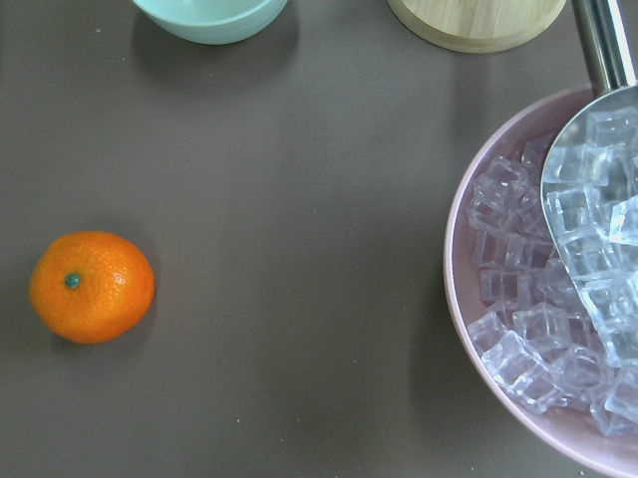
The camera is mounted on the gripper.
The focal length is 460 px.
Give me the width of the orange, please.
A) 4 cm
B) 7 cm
B

